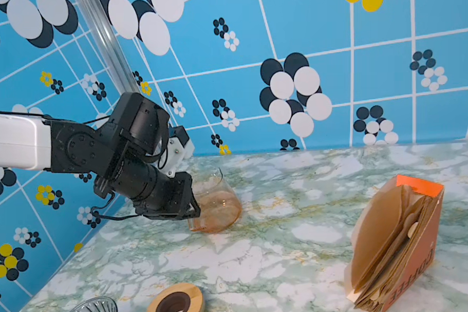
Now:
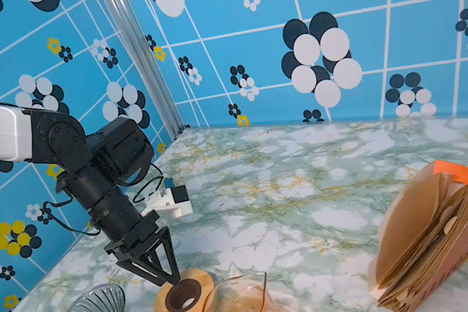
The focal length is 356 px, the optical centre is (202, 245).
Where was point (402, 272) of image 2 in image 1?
[374, 274]
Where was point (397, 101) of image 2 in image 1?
[364, 130]
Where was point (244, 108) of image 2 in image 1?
[225, 138]
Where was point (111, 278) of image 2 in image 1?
[101, 296]
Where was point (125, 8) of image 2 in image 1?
[114, 46]
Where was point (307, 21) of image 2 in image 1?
[281, 61]
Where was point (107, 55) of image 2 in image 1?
[96, 88]
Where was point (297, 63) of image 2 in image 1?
[274, 97]
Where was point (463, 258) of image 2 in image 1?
[427, 262]
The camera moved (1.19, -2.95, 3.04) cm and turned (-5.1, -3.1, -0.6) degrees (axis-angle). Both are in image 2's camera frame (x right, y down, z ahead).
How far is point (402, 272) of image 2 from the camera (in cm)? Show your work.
Match in image 1: (374, 274)
Lens distortion: small
With the camera's turn undone = (374, 274) rotated by (5.1, 3.1, 0.6) degrees = (398, 245)
Parallax in y = 245 − 272 = -27 px
Pixels from centre = 245 − 245 = 0 px
Depth = (focal length × move down − pixels from centre × move ahead) ÷ parallax = (356 × (-2.95) − 0 × 3.04) ÷ (-27) = (-1050.2 − 0) ÷ (-27) = -1050.2 ÷ (-27) = 38.9 cm
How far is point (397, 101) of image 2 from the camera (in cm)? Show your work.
Match in image 1: (364, 130)
Lens distortion: small, but non-square pixels can throw off triangulation
Depth ≈ 66.1 cm
